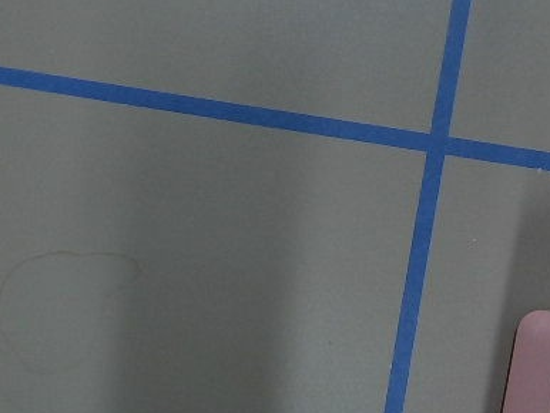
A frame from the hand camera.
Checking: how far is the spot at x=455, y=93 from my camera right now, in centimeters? 36.1
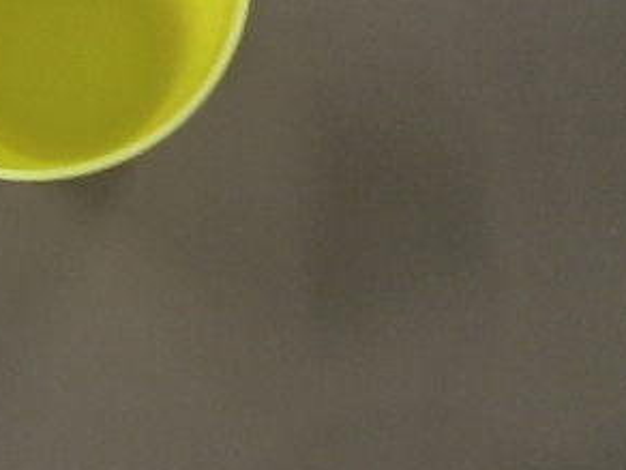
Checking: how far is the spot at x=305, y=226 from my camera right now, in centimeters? 24.5
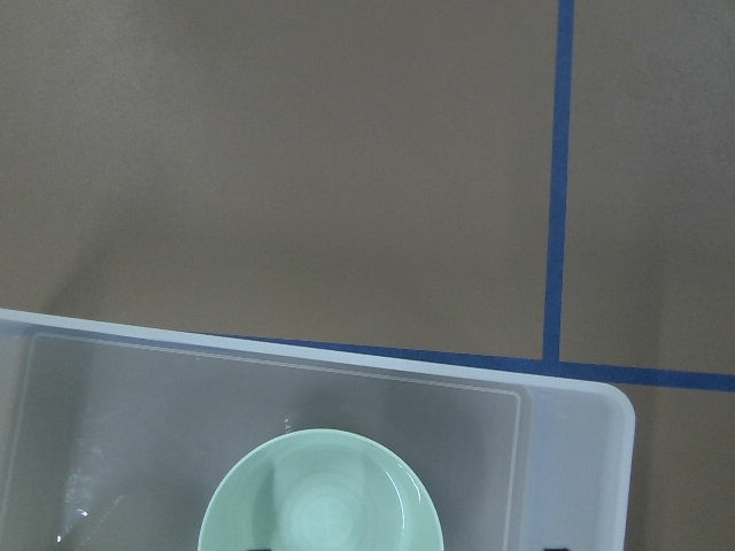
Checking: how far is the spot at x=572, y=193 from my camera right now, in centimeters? 32.3
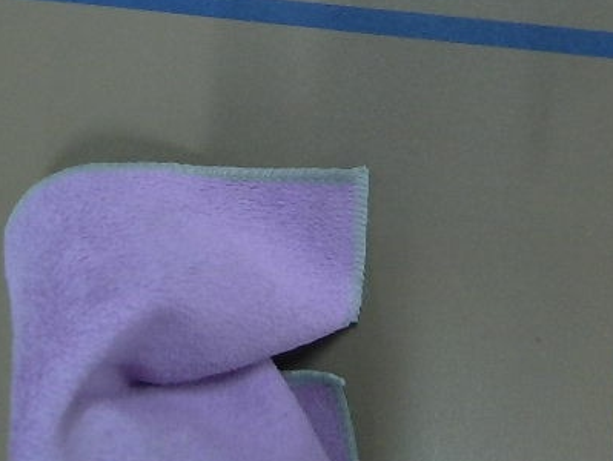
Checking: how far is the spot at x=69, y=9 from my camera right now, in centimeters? 29.6
